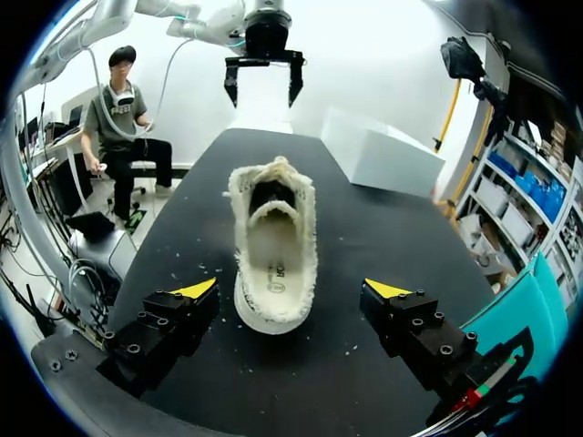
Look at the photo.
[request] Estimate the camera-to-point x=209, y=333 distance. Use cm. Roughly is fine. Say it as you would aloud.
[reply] Fifteen centimetres
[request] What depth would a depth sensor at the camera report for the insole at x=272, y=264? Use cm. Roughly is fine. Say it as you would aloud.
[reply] Twenty centimetres
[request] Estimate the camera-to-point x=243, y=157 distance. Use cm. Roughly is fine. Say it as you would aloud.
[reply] Forty-six centimetres
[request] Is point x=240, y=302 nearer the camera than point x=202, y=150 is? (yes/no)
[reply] Yes
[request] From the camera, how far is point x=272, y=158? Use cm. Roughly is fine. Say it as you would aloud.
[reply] Forty-eight centimetres
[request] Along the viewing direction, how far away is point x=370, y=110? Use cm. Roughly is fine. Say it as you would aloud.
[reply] One hundred thirty-nine centimetres
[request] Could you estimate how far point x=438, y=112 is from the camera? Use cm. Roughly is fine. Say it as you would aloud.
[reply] One hundred thirty-one centimetres
